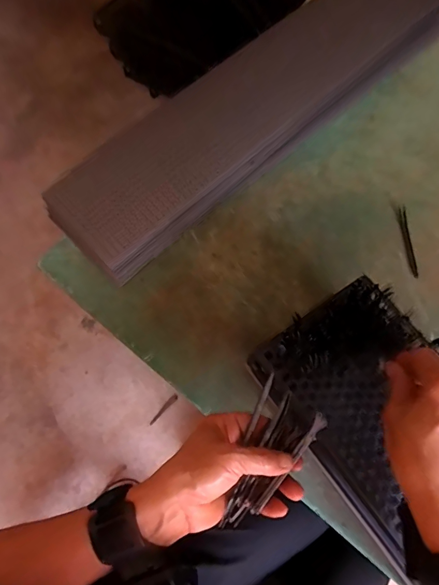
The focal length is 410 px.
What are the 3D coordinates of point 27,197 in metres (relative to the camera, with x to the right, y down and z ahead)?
(-0.597, -0.289, 1.313)

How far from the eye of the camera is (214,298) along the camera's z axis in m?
0.490

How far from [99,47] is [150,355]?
1367 mm

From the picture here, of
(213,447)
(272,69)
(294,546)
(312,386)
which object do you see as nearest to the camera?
(213,447)

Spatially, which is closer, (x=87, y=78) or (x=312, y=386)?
(x=312, y=386)

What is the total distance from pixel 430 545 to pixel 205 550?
256 millimetres

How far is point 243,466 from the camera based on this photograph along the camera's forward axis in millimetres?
287

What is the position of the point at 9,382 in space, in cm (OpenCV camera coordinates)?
(-53.8, 23.4, 103.0)

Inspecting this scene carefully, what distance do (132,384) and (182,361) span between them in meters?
0.626

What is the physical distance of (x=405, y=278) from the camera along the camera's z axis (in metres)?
0.493

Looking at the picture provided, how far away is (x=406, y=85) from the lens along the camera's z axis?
599 mm

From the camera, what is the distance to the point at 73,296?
49.9cm

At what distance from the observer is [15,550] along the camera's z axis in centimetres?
27.3

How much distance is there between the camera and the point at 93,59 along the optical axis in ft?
4.911

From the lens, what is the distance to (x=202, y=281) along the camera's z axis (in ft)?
1.632

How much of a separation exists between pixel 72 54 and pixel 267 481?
1.586 m

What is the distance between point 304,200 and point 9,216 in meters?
1.074

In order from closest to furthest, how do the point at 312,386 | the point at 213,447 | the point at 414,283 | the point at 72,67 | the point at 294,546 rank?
1. the point at 213,447
2. the point at 312,386
3. the point at 294,546
4. the point at 414,283
5. the point at 72,67

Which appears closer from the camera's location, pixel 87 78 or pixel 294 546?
pixel 294 546

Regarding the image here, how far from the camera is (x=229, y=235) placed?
1.706ft

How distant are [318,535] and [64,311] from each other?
2.848 ft

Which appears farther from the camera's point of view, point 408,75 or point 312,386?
point 408,75

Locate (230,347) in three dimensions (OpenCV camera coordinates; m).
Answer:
(0.013, 0.065, 0.466)
